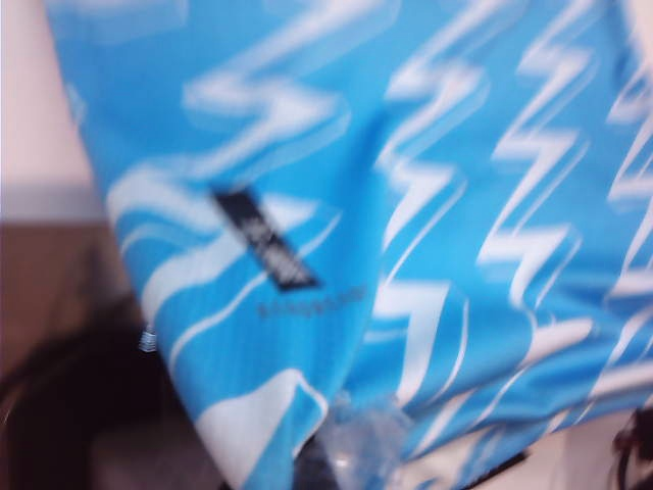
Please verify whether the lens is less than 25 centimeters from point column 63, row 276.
Yes
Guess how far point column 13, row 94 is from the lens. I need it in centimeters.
17.6 centimeters
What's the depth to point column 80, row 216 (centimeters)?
18.9 centimeters
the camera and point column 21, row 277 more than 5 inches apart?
Yes
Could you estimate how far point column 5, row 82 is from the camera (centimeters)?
17.5 centimeters
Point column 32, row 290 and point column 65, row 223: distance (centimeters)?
2.9 centimeters
